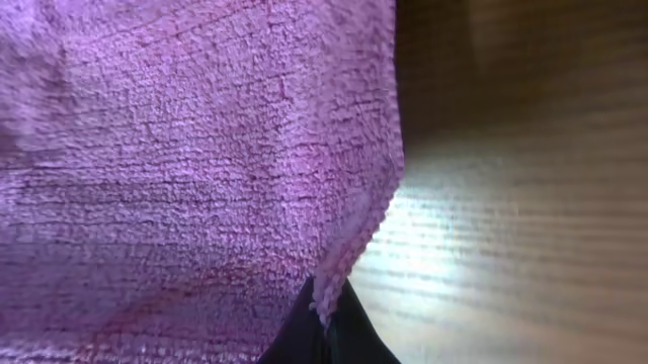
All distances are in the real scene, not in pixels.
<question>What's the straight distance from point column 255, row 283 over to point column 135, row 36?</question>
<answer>4.3 inches</answer>
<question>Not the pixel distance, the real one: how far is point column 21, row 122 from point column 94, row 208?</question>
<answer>2.3 inches</answer>
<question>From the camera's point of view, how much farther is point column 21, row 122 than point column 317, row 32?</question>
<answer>2.2 inches</answer>
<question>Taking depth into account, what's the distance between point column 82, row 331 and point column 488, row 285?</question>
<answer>6.7 inches</answer>
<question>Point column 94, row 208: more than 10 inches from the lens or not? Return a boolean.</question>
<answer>false</answer>
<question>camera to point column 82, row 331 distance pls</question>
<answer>5.7 inches</answer>
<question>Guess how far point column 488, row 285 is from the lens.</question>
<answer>4.7 inches</answer>
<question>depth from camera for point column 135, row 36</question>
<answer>5.1 inches</answer>
